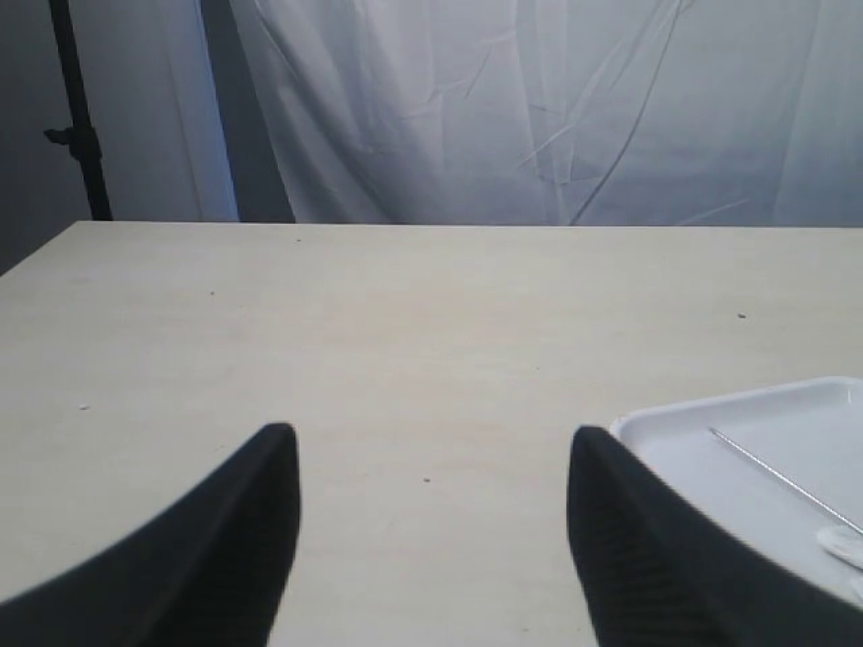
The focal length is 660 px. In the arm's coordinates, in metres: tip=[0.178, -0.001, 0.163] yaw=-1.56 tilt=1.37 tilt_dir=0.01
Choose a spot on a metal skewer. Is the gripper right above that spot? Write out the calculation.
Metal skewer: pixel (838, 515)
Going straight down, the gripper lands: below the image
Error right in the image ~ 0.206 m
Error up in the image ~ 0.144 m
Image right, in the arm's axes = (cos(yaw), sin(yaw)) = (cos(-1.56), sin(-1.56)) = (0.011, -1.000)
Image up, in the arm's axes = (-sin(yaw), cos(yaw)) = (1.000, 0.011)
Move = error right * image right + error up * image up = 0.206 * (0.011, -1.000) + 0.144 * (1.000, 0.011) = (0.146, -0.204) m
Goal = tip + move = (0.178, -0.001) + (0.146, -0.204) = (0.324, -0.205) m
Distance to move = sqrt(0.146**2 + (-0.204)**2) = 0.251 m
Lined up (within 0.02 m)? 0.251 >= 0.02, so no
